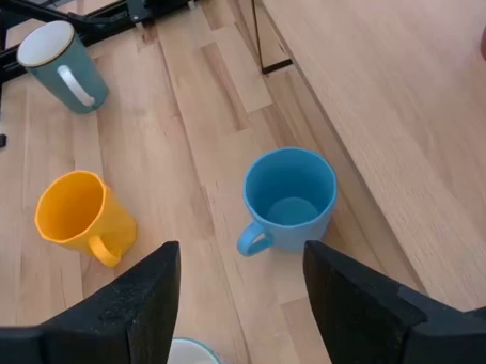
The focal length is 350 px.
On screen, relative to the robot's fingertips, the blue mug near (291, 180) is higher.
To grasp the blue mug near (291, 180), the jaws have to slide right.
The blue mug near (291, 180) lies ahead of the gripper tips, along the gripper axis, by 27.2 cm.
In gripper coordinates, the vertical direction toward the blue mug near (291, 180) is down.
